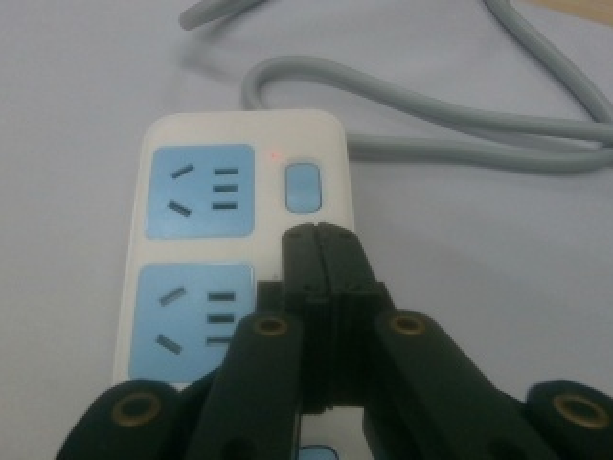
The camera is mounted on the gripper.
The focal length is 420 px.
The camera is separated from the blue switch at (x=301, y=184) by 13.5 cm.
Seen from the camera, point (x=485, y=313) lies further off than point (x=267, y=307) by about 6.8 cm.
The estimated depth of point (x=541, y=69) from the camera is 19.7 cm.
From the camera's viewpoint, the closer of the small red light at (x=276, y=156) and point (x=301, y=56) is the small red light at (x=276, y=156).
The straight-line distance between point (x=485, y=313) and point (x=320, y=326) is 9.7 cm.
Point (x=320, y=326) and point (x=583, y=355) differ in depth, and the closer of them is point (x=320, y=326).
From where the picture was taken, point (x=361, y=414) is about 10.0 cm away.
